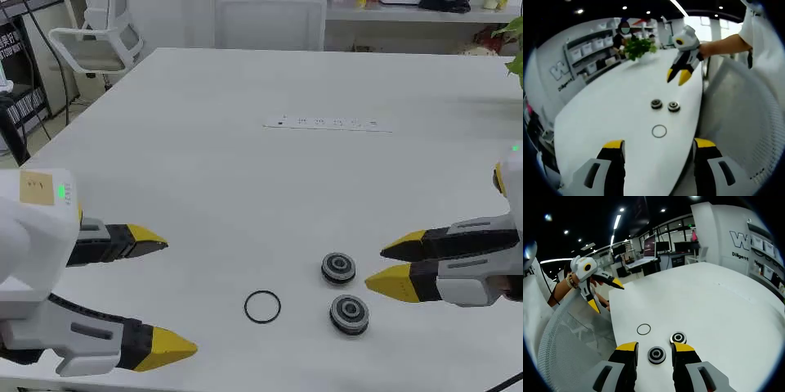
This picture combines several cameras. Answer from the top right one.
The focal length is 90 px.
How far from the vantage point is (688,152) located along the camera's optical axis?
17.8cm

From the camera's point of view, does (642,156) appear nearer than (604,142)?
Yes

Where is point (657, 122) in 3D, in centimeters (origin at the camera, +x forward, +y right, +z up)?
(26.9, 0.3, -7.2)

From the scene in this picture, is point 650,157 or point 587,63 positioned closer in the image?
point 650,157

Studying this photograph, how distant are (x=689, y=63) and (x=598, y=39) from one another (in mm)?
2926

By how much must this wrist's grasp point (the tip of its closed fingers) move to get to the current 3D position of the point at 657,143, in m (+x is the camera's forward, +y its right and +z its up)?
(0.100, -0.001, -0.058)

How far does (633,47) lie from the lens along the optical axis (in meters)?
0.705

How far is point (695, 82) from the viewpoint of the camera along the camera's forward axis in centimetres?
40.9

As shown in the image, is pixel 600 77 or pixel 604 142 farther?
pixel 600 77

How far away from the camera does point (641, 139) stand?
232 mm

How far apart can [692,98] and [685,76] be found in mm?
136

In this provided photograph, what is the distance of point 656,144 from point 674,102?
154mm

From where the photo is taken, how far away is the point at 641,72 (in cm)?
68.0

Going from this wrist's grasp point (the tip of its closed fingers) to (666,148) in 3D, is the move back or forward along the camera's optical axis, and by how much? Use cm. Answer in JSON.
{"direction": "forward", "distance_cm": 8.4}

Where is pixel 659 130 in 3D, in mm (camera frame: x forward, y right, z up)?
(248, 9, -89)

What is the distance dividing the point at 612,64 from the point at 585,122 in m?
2.308

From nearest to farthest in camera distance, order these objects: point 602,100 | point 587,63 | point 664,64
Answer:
point 602,100
point 664,64
point 587,63

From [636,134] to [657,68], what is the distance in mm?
562

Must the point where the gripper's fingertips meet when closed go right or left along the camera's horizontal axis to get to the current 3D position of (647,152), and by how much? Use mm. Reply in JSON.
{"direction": "left", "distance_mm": 29}

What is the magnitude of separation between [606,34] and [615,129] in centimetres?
303.4

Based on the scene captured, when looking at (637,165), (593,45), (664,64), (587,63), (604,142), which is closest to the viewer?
(637,165)

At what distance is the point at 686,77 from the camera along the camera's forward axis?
223 mm

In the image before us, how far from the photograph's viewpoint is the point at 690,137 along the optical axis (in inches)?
8.21

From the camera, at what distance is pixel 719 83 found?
0.249 meters

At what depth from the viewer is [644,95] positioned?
0.400 metres

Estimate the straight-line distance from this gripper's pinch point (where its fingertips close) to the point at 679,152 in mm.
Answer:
112

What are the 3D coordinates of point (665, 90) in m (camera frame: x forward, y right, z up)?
(0.402, 0.038, 0.046)
